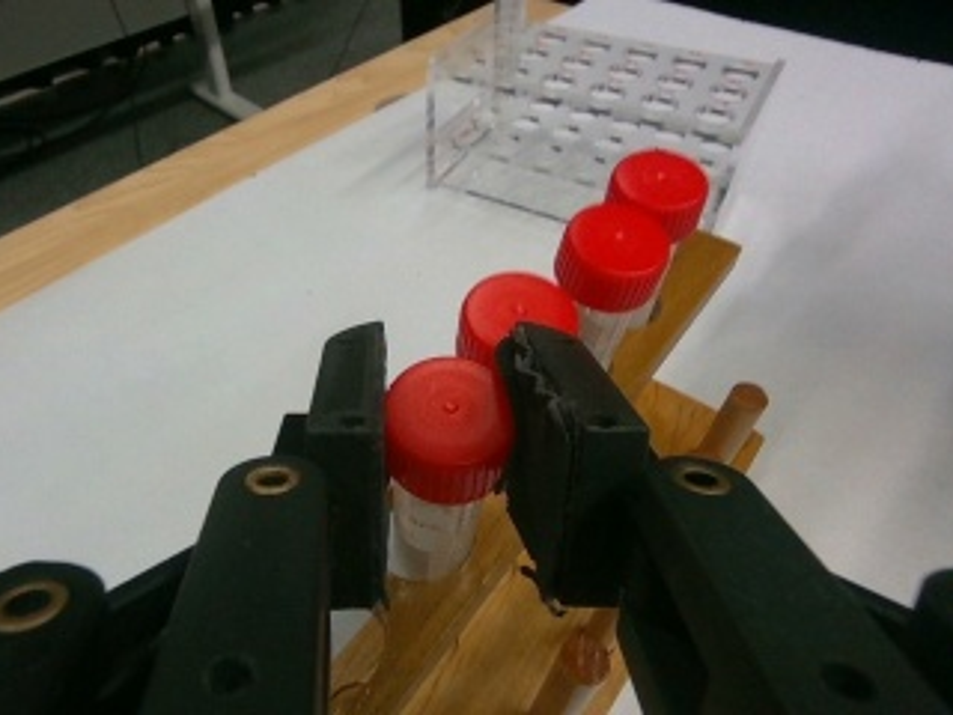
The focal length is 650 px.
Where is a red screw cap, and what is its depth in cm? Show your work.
Location: (510, 299)
Edge pixels: (459, 336), (560, 292)
Span in pixels = √((560 − 459)² + (336 − 292)²) = 110 px
Real span ≈ 1.7 cm
Depth = focal length × real span ÷ span in pixels = 650 × 1.7 ÷ 110 = 10.0 cm
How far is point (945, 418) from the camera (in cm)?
25.0
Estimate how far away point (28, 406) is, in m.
0.277
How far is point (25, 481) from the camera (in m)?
0.251
